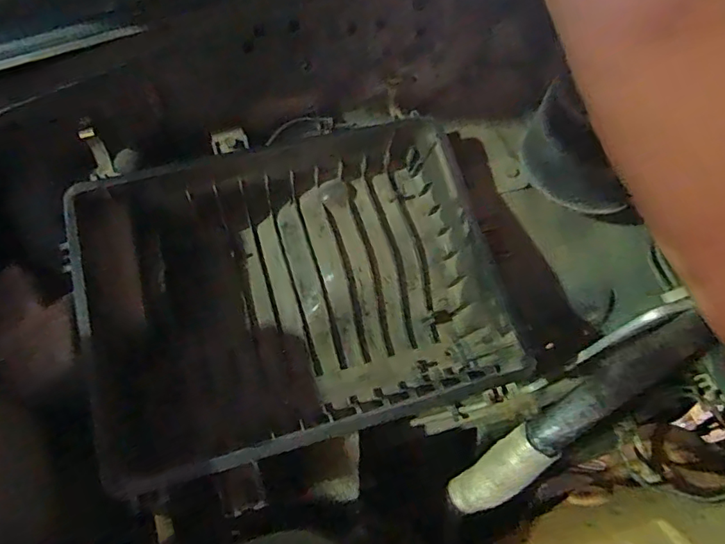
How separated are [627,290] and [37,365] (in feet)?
1.876

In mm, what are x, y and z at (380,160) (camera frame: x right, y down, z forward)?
(16, -109, 469)

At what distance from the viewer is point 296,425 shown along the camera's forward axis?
0.436 meters

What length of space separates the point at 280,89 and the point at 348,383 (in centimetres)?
27.9

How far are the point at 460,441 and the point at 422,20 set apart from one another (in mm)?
488

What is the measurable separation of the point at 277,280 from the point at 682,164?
339mm

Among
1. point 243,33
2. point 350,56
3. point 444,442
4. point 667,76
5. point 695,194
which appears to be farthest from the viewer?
point 444,442

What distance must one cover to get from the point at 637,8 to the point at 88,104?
1.232 feet

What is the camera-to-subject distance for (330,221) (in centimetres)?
46.5

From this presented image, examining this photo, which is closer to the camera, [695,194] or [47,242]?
[695,194]

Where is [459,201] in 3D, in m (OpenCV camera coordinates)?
(0.084, -0.061, 0.425)

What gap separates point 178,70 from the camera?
0.385m

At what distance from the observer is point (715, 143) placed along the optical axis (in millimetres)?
258

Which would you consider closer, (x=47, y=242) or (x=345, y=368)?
(x=47, y=242)

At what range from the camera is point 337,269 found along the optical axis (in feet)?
1.481

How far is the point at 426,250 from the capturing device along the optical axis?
0.469 meters

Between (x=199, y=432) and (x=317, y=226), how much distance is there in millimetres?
220

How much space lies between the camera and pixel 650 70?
24.4 centimetres

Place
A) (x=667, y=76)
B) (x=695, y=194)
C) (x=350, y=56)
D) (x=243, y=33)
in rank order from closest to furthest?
(x=667, y=76) → (x=695, y=194) → (x=243, y=33) → (x=350, y=56)

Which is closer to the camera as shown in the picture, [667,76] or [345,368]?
[667,76]

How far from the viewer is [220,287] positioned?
0.482 metres

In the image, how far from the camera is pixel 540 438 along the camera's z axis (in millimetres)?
324

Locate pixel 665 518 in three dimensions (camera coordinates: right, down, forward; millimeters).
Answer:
(274, 224, 454)
